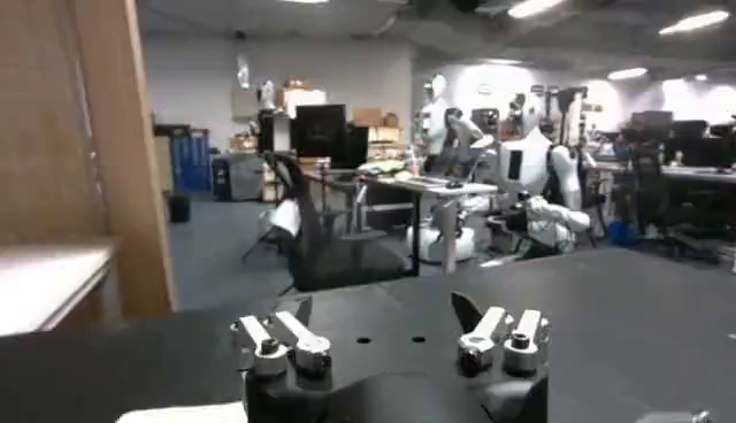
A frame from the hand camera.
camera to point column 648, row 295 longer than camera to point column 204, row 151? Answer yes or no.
no
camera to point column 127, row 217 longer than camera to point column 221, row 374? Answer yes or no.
yes
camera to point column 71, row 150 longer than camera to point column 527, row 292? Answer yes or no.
yes
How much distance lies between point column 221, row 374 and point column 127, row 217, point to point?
roughly 0.849 m
